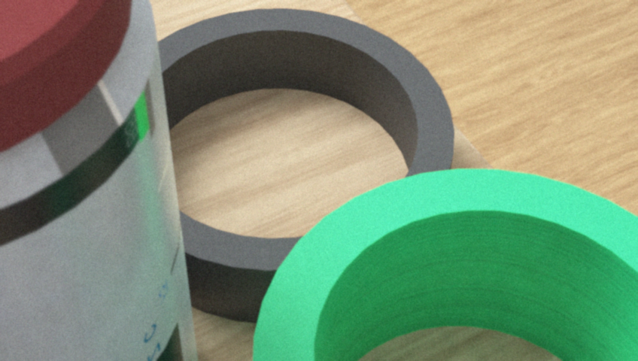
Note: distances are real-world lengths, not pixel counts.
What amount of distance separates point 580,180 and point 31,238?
1.418 m

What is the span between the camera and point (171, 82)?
30.7cm

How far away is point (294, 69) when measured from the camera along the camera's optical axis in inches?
12.76

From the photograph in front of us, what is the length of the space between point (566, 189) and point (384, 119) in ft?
0.279

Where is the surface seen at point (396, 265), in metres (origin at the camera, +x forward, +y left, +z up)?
(0.247, -0.018, -0.020)

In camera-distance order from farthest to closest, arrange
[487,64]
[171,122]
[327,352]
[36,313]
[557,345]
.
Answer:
[487,64], [171,122], [557,345], [327,352], [36,313]

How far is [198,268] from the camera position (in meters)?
0.263

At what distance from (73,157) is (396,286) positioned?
0.120 metres

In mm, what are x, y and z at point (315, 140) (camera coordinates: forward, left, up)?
(317, 1, 12)

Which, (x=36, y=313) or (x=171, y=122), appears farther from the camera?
(x=171, y=122)

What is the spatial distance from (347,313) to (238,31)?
0.104 m

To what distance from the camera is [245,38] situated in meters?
0.313

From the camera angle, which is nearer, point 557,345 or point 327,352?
point 327,352

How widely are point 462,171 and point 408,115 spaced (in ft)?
0.185

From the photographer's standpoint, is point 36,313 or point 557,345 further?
point 557,345

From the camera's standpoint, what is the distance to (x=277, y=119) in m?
0.323

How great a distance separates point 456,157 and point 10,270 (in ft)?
0.593

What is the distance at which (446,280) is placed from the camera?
26.0 cm

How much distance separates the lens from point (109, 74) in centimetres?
15.7

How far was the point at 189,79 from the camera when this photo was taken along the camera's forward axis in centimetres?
31.3

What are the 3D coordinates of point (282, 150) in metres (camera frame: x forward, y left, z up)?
(0.314, 0.011, 0.009)

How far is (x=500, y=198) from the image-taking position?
242mm

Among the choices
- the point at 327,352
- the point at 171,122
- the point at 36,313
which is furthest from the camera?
the point at 171,122
